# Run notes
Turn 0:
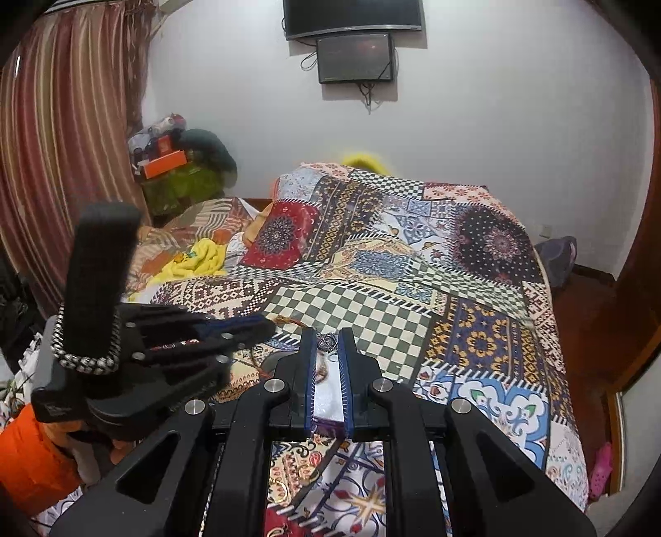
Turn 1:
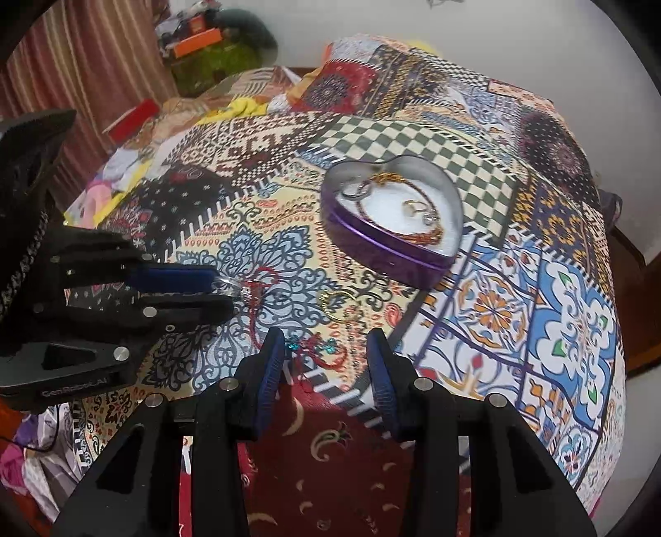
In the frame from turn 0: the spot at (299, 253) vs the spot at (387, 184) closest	the spot at (299, 253)
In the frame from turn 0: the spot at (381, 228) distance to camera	23 inches
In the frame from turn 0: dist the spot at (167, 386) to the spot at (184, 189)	65 inches
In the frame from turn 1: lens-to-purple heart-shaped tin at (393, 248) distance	6 inches
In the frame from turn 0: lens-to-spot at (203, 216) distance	43 inches
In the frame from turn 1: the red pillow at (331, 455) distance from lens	4 inches
